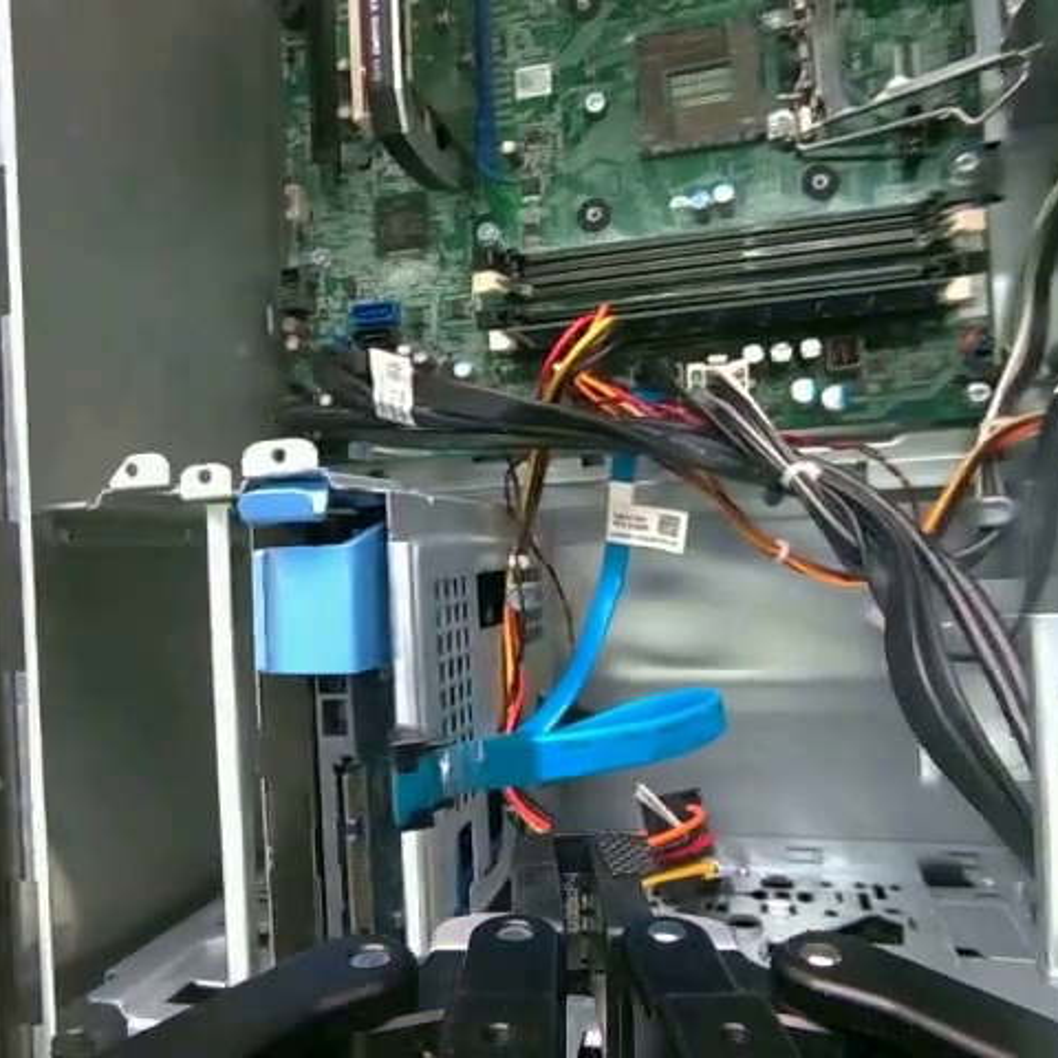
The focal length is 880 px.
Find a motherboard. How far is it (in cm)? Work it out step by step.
Pixel: (728, 170)
Edges: (285, 214), (984, 214)
Apparent size = 984 − 285 = 699 px
True size ≈ 23.9 cm
Distance = focal length × true size / apparent size = 880 × 23.9 / 699 = 30.1 cm
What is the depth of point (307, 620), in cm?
17.8
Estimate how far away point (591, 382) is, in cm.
25.9
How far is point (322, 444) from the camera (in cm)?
32.2
